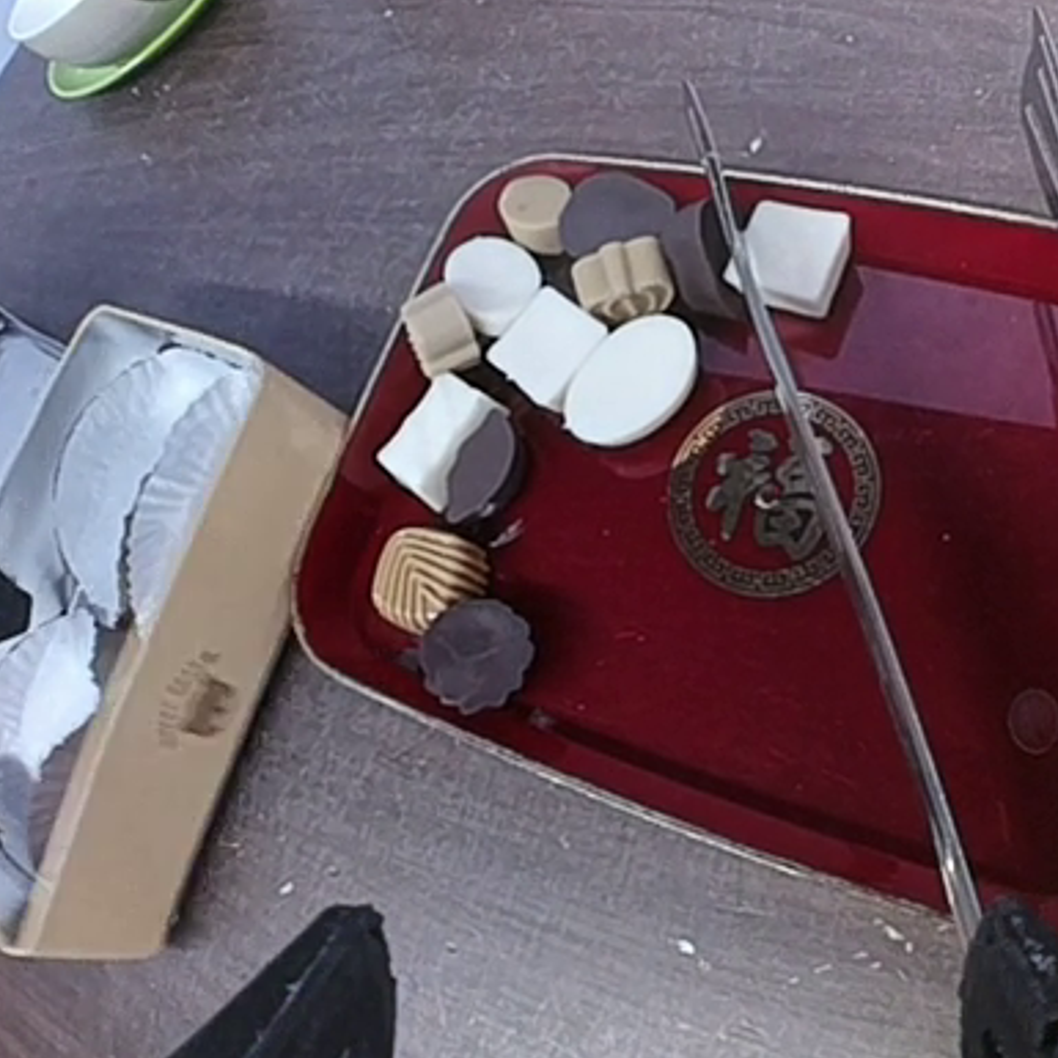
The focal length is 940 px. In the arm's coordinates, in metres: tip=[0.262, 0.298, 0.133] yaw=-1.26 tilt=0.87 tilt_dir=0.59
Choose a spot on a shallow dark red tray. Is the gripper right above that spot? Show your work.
Shallow dark red tray: pixel (718, 710)
Spot straight below the gripper: (835, 891)
Gap right in the image: about -0.026 m
Gap up in the image: about 0.046 m
Image right, in the arm's axes = (cos(yaw), sin(yaw)) = (cos(-1.26), sin(-1.26)) = (0.306, -0.952)
Image up, in the arm's axes = (-sin(yaw), cos(yaw)) = (0.952, 0.306)
Move = gap right * image right + gap up * image up = -0.026 * (0.306, -0.952) + 0.046 * (0.952, 0.306) = (0.036, 0.039) m
Goal = tip + move = (0.262, 0.298) + (0.036, 0.039) = (0.298, 0.337) m
Length of the move = sqrt(0.036^2 + 0.039^2) = 0.053 m
Lined up (within 0.02 m)? 0.053 >= 0.02, so no
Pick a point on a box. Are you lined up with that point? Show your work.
Box: pixel (188, 677)
Spot straight below the gripper: (835, 891)
Gap right in the image: about -0.163 m
Gap up in the image: about 0.051 m
Image right, in the arm's axes = (cos(yaw), sin(yaw)) = (cos(-1.26), sin(-1.26)) = (0.306, -0.952)
Image up, in the arm's axes = (-sin(yaw), cos(yaw)) = (0.952, 0.306)
Move = gap right * image right + gap up * image up = -0.163 * (0.306, -0.952) + 0.051 * (0.952, 0.306) = (-0.001, 0.171) m
Goal = tip + move = (0.262, 0.298) + (-0.001, 0.171) = (0.261, 0.469) m
Length of the move = sqrt((-0.001)^2 + 0.171^2) = 0.171 m
Lined up (within 0.02 m)? 0.171 >= 0.02, so no
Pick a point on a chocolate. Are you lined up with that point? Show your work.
Chocolate: pixel (616, 204)
Spot straight below the gripper: (835, 891)
Gap right in the image: about -0.044 m
Gap up in the image: about 0.185 m
Image right, in the arm's axes = (cos(yaw), sin(yaw)) = (cos(-1.26), sin(-1.26)) = (0.306, -0.952)
Image up, in the arm's axes = (-sin(yaw), cos(yaw)) = (0.952, 0.306)
Move = gap right * image right + gap up * image up = -0.044 * (0.306, -0.952) + 0.185 * (0.952, 0.306) = (0.163, 0.098) m
Goal = tip + move = (0.262, 0.298) + (0.163, 0.098) = (0.425, 0.396) m
Length of the move = sqrt(0.163^2 + 0.098^2) = 0.190 m
Lined up (within 0.02 m)? 0.190 >= 0.02, so no
